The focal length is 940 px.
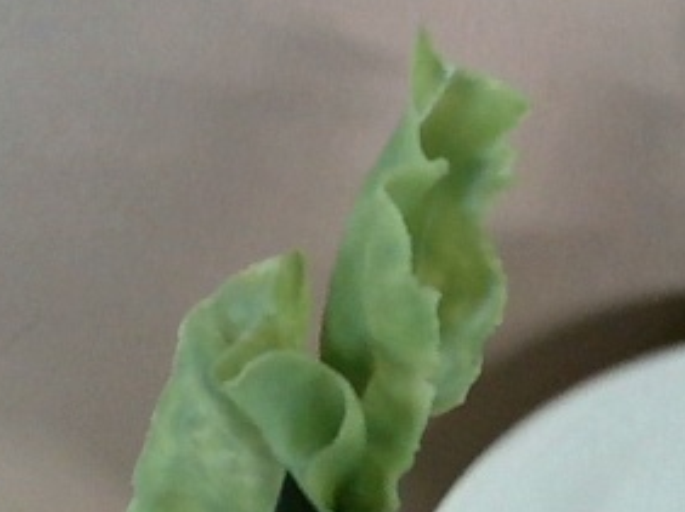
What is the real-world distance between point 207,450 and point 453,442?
0.354 feet

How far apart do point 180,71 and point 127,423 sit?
3.85 inches

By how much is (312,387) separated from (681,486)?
13.4 centimetres

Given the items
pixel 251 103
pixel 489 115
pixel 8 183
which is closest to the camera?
pixel 489 115

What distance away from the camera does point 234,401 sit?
14.0cm

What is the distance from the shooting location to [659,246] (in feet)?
0.702

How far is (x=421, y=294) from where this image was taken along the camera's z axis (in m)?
0.132

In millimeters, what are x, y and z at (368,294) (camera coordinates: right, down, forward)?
(4, 5, 133)

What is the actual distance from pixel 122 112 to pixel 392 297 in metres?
0.120

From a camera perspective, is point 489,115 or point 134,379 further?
point 134,379

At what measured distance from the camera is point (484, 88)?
134mm

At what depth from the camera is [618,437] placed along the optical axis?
222 millimetres

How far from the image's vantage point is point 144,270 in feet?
0.795

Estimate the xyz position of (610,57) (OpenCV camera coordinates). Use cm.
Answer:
(5.9, -4.4, 20.1)

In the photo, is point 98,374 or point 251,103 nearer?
point 251,103

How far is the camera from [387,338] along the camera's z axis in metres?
0.133

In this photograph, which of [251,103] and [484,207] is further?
[251,103]

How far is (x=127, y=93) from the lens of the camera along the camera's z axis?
22.6 centimetres

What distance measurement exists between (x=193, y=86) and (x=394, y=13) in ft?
0.168

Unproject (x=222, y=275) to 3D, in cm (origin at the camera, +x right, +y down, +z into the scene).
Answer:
(-3.0, 0.4, 23.9)

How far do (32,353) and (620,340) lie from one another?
0.152 m

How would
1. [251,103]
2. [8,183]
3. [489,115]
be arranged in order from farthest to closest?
[8,183], [251,103], [489,115]

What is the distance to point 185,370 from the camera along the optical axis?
0.486 feet
